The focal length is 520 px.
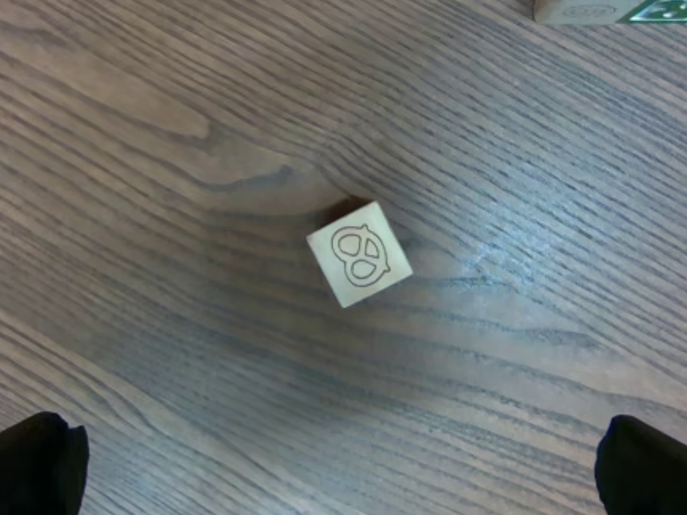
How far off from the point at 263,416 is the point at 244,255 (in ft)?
0.239

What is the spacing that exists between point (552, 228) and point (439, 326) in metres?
0.061

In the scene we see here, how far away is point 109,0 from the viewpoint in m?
0.216

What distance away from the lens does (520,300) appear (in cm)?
22.0

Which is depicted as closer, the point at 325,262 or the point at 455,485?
the point at 325,262

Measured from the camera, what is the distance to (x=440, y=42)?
21.2cm

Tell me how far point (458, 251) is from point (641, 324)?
0.268 ft

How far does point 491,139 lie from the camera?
0.704 ft

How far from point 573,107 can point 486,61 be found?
3.9cm

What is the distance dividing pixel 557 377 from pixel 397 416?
2.75 inches

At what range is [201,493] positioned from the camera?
23.6 cm

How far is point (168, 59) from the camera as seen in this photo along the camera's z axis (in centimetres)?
21.7

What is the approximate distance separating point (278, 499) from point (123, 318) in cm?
10.9

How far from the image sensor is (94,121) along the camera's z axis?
22.1cm

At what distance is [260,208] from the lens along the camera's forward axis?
0.221 meters

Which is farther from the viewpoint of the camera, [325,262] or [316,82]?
[316,82]

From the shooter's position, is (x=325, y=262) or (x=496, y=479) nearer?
(x=325, y=262)

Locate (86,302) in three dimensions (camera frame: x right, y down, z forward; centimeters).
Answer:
(-11.6, 2.0, 22.9)

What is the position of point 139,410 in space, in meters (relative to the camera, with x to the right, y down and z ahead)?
(-0.094, 0.070, 0.233)

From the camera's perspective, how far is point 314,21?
0.213 metres

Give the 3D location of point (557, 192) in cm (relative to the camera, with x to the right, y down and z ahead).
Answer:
(8.7, -2.7, 21.5)
